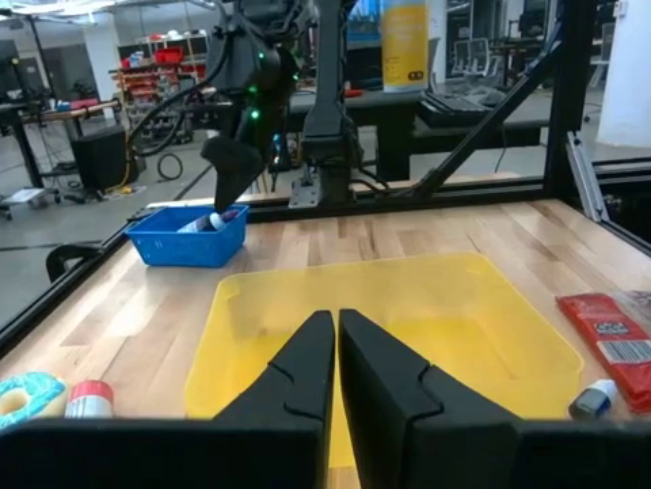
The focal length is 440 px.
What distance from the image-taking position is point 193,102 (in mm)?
522

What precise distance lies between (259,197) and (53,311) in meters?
0.411

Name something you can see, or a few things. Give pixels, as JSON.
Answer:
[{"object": "tray", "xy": [335, 355]}]

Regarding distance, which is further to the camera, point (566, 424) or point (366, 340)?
point (366, 340)

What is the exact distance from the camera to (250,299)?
0.444m

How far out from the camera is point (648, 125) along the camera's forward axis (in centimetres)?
345.6

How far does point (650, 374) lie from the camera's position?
33.6 centimetres

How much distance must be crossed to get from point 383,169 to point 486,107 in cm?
28.9

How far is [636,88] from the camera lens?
3.447 meters

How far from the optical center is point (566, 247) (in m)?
0.581

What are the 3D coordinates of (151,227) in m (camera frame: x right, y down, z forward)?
(-0.267, -0.026, 0.655)

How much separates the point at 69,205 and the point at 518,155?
3730 millimetres

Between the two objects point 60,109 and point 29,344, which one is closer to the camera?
point 29,344

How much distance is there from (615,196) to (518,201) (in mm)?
145

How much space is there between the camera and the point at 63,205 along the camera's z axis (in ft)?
12.012

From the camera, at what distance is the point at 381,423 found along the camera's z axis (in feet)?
0.238

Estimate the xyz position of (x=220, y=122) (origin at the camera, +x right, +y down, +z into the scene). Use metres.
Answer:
(-0.127, -0.146, 0.522)

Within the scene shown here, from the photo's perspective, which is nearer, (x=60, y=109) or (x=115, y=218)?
(x=115, y=218)
